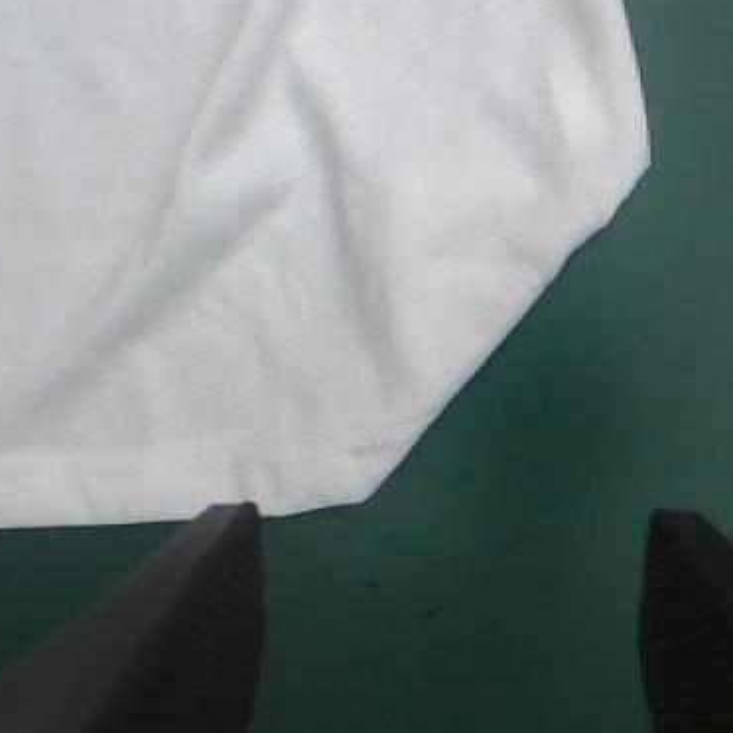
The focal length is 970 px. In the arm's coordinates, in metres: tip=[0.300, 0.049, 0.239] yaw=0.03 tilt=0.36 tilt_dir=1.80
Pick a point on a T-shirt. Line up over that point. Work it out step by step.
T-shirt: at (190, 190)
Where the gripper would land: (483, 424)
Error right in the picture ≈ -0.087 m
Error up in the picture ≈ 0.067 m
Picture right, in the arm's axes = (cos(yaw), sin(yaw)) = (cos(0.03), sin(0.03)) = (1.000, 0.030)
Picture up, in the arm's axes = (-sin(yaw), cos(yaw)) = (-0.030, 1.000)
Move = error right × picture right + error up × picture up = -0.087 × (1.000, 0.030) + 0.067 × (-0.030, 1.000) = (-0.089, 0.064) m
Target = tip + move = (0.300, 0.049) + (-0.089, 0.064) = (0.211, 0.113) m
Length of the move = √((-0.089)² + 0.064²) = 0.110 m
Lined up before the move (within 0.02 m)? 0.110 ≥ 0.02, so no
